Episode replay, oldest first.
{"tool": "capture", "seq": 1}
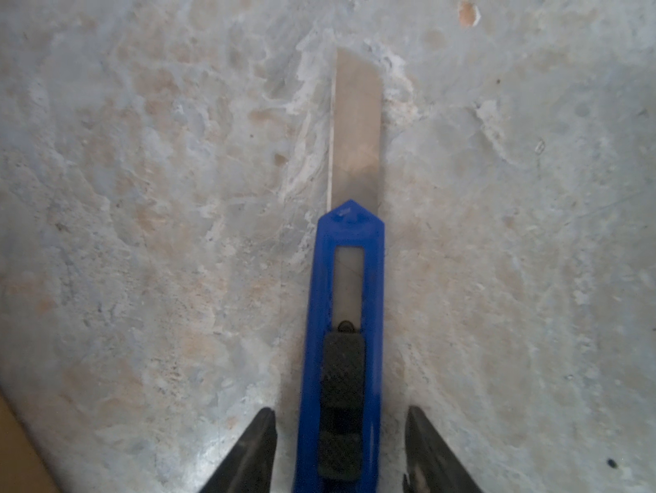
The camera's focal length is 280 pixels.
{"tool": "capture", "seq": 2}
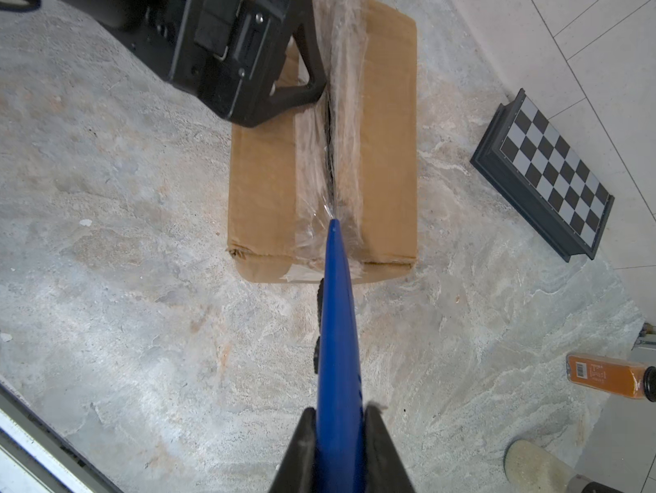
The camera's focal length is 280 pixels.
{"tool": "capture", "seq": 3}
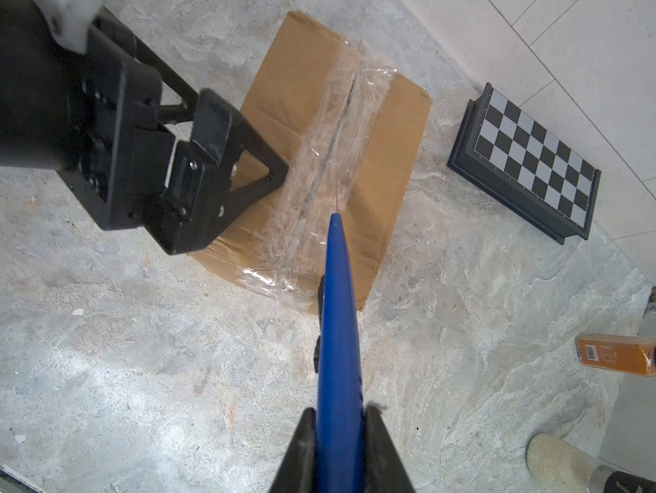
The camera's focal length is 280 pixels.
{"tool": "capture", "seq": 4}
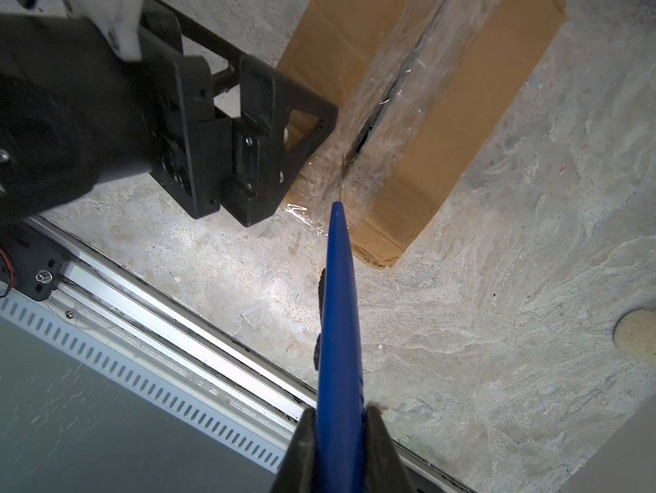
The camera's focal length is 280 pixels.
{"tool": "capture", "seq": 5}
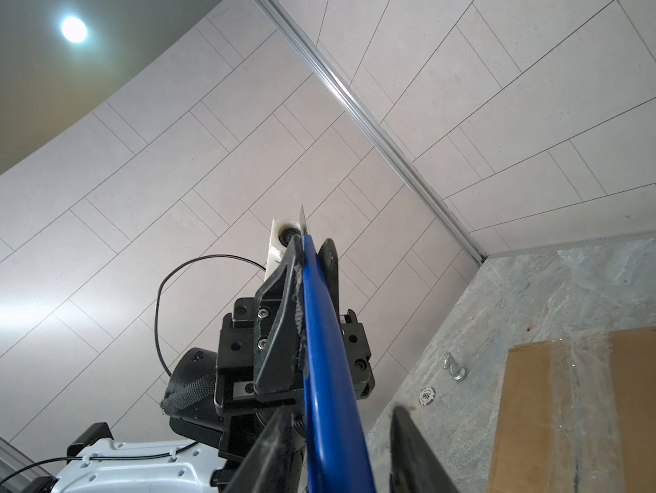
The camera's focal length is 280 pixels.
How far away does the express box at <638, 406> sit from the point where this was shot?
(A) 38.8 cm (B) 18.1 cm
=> B
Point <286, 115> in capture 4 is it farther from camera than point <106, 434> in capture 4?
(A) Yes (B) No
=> B
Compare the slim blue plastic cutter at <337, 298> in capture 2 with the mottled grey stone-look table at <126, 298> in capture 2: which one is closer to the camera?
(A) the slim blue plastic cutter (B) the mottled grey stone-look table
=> A
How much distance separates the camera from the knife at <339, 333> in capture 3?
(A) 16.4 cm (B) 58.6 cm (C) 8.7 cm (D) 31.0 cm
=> C
